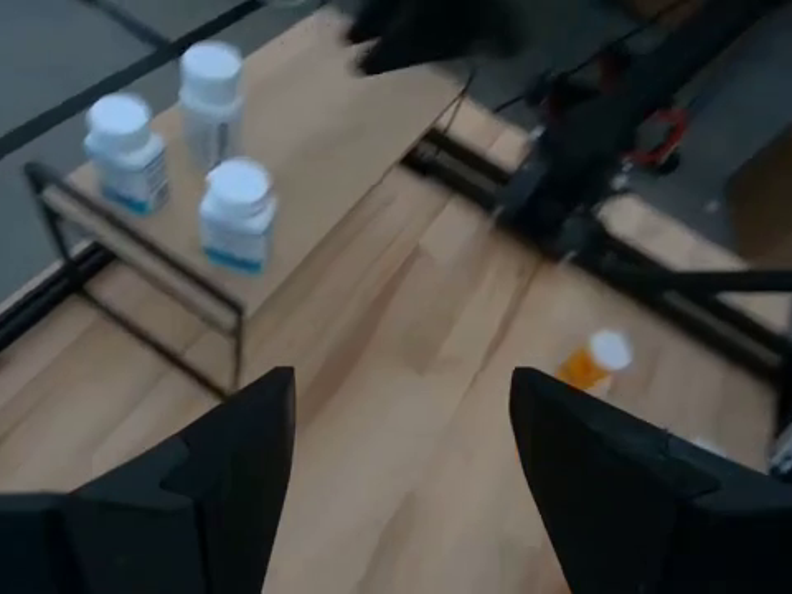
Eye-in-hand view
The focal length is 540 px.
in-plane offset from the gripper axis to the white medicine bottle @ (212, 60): Left by 12.2 cm and up by 9.0 cm.
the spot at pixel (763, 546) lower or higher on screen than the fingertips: Lower.
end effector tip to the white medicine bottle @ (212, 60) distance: 37.1 cm.
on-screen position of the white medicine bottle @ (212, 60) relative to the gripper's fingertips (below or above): Above.
